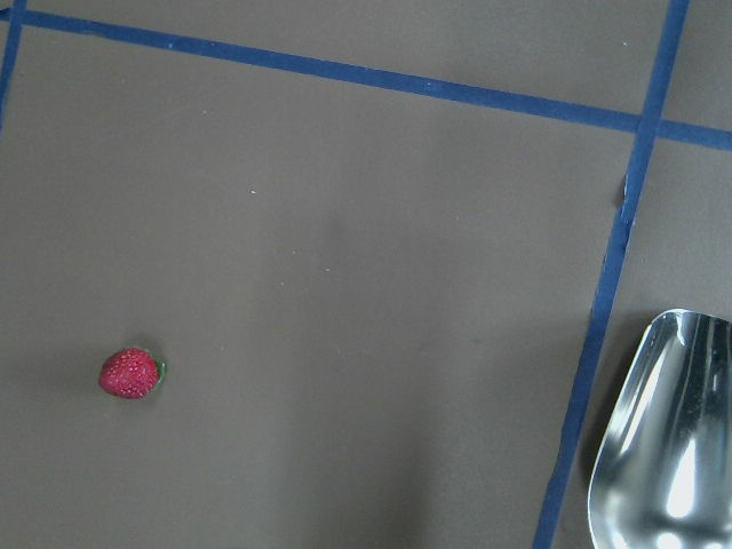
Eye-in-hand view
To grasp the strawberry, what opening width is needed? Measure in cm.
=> 3.2
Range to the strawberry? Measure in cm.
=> 31.4
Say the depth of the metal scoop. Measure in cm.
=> 27.4
